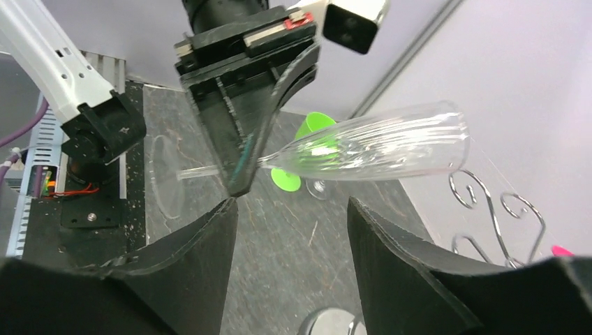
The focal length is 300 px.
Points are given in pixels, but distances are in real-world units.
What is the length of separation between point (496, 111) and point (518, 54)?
5.24 inches

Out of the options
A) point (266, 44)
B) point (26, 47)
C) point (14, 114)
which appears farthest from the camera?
point (14, 114)

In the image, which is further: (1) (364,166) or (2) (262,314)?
(2) (262,314)

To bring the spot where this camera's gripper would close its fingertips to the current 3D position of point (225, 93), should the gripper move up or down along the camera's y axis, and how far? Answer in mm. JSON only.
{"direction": "up", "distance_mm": 68}

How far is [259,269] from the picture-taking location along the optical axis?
0.511m

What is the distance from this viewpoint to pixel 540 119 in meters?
0.644

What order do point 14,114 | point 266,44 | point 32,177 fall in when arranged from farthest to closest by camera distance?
point 14,114
point 32,177
point 266,44

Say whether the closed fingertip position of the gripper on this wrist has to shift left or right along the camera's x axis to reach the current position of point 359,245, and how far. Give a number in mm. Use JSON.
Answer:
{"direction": "right", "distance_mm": 27}

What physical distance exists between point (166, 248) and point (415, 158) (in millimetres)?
171

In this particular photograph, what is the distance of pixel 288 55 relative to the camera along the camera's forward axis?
0.212m

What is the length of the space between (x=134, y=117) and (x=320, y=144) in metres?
0.317

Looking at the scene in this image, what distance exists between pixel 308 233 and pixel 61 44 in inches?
19.28

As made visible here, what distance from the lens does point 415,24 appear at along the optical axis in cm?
83.0

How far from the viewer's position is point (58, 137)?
479mm

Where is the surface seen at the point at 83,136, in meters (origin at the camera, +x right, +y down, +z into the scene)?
(-0.258, -0.039, 0.365)

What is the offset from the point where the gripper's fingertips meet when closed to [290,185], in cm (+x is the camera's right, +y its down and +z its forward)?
(-0.7, 2.0, 52.3)

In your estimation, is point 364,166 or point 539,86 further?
point 539,86

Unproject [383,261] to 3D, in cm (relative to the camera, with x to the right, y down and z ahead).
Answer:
(2.6, 2.8, 8.9)

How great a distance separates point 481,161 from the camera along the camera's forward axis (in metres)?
0.737

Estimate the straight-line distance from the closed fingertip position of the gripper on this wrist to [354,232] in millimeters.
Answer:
34

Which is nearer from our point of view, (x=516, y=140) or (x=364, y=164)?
(x=364, y=164)

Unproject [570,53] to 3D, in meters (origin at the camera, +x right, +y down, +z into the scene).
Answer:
(0.563, -0.235, 0.611)

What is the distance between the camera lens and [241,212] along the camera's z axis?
0.566 meters

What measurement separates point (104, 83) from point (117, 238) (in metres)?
0.216

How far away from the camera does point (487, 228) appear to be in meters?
0.716

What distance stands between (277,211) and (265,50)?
43.9 cm

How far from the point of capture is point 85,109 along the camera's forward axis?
359 millimetres
